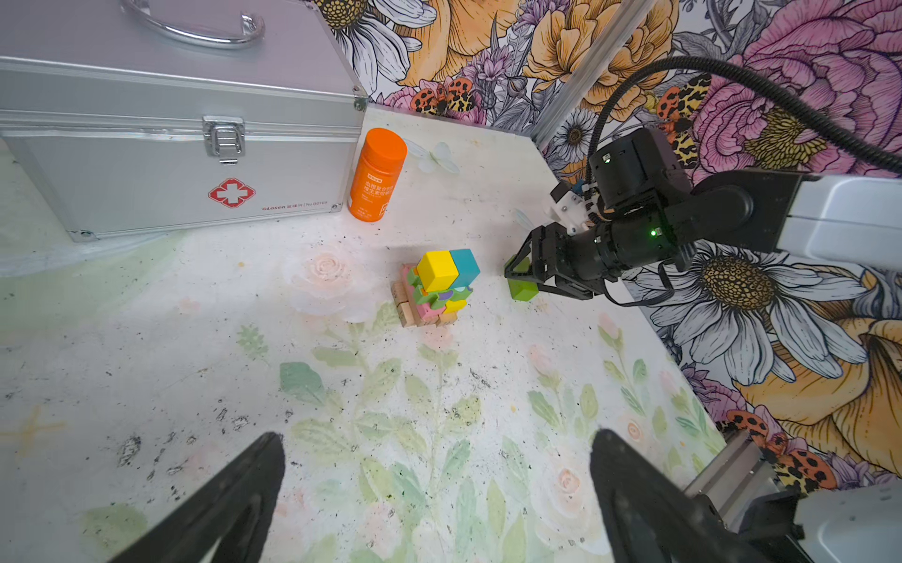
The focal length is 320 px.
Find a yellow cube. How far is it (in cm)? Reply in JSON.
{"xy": [437, 268], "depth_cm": 32.9}
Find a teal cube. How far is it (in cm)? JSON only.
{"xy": [465, 262], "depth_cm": 35.1}
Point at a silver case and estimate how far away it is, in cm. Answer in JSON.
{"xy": [111, 92], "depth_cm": 21.5}
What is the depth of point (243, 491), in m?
0.08
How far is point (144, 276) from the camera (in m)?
0.30
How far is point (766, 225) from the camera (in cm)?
24.9
